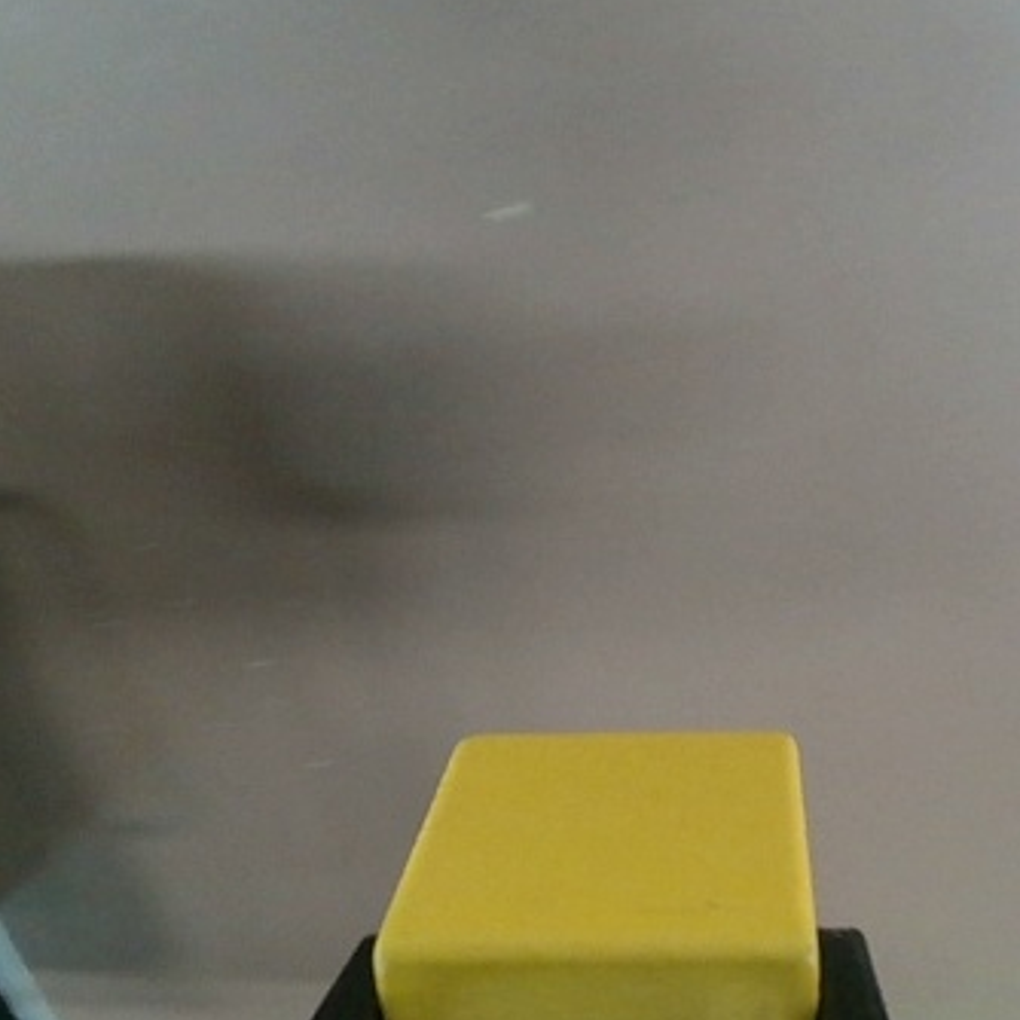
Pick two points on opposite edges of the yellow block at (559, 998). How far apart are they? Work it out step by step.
Physical size ≈ 5.1 cm
Edge pixels: (380, 998), (819, 998)
Size in the image = 819 − 380 = 439 px
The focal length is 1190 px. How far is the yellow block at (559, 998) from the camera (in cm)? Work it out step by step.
Depth = focal length × physical size / size in the image = 1190 × 5.1 / 439 = 13.8 cm
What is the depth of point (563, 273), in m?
0.368
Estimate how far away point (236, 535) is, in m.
0.438
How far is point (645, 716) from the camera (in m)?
0.456
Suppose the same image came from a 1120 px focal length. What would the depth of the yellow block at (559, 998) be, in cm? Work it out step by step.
Depth = focal length × physical size / size in the image = 1120 × 5.1 / 439 = 13.0 cm
